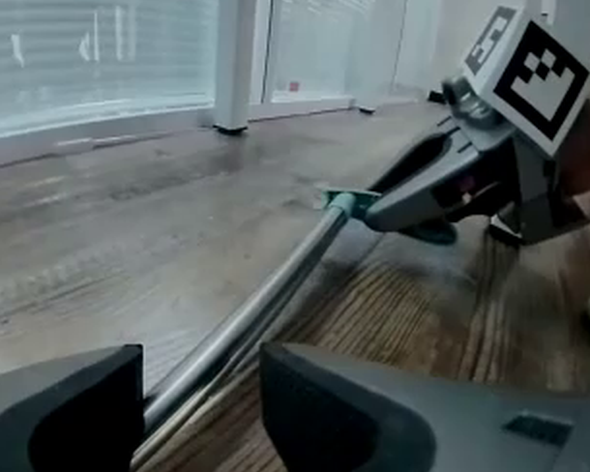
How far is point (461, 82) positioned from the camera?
0.219 metres

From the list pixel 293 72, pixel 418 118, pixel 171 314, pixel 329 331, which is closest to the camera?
pixel 171 314

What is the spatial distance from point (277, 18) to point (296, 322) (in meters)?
0.719

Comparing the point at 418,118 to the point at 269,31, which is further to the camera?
the point at 418,118

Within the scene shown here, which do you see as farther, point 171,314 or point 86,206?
point 86,206

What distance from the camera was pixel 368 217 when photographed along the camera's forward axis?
239 mm

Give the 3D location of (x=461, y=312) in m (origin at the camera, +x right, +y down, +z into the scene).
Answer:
(0.144, 0.065, 0.252)

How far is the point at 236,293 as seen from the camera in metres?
0.210

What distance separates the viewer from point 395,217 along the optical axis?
22.8 cm

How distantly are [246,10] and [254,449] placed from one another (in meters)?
0.610

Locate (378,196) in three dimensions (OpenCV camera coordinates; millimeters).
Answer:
(70, -32, 251)

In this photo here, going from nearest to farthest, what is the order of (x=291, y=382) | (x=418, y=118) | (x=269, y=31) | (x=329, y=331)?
(x=291, y=382)
(x=329, y=331)
(x=269, y=31)
(x=418, y=118)

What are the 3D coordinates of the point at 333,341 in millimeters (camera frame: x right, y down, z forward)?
(27, 70, 198)

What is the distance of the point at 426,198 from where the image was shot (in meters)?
0.211

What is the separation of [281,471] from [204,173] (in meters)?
0.342

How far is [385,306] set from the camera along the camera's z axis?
0.238 meters

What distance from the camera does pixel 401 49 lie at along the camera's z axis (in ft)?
4.730

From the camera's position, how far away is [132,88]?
0.445 meters

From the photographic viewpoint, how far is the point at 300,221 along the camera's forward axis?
31.9cm

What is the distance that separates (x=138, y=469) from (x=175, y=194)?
269 millimetres

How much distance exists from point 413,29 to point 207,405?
6.645 ft

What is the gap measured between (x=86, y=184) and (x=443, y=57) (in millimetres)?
2662

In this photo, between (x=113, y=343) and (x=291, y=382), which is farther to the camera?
(x=113, y=343)
